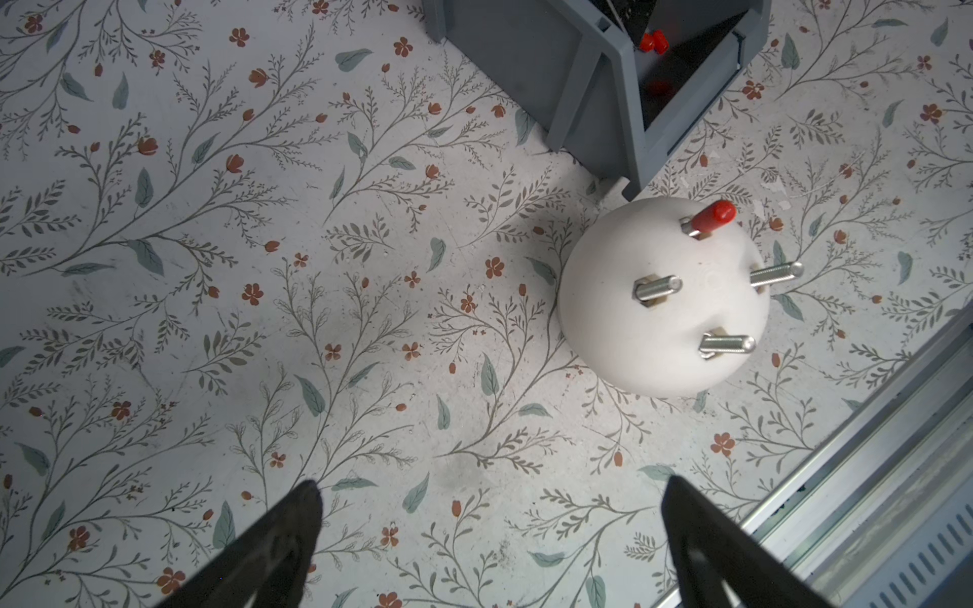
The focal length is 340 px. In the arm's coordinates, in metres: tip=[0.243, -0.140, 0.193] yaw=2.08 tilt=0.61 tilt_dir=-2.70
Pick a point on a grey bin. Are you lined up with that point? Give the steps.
Grey bin: at (555, 53)
Going straight down, the gripper lands at: (477, 404)
Offset right in the picture: about 0.049 m
Offset up in the picture: about 0.218 m
Picture right, in the arm's axes = (cos(yaw), sin(yaw)) = (cos(2.08), sin(2.08)) = (-0.487, 0.873)
Picture up, in the arm's axes = (-sin(yaw), cos(yaw)) = (-0.873, -0.487)
Move = offset right * picture right + offset up * picture up = 0.049 * (-0.487, 0.873) + 0.218 * (-0.873, -0.487) = (-0.214, -0.063) m
Goal = tip + move = (0.243, -0.140) + (-0.214, -0.063) = (0.029, -0.203) m
Distance to move = sqrt((-0.214)^2 + (-0.063)^2) = 0.223 m
Lined up (within 0.02 m)? 0.223 >= 0.02, so no
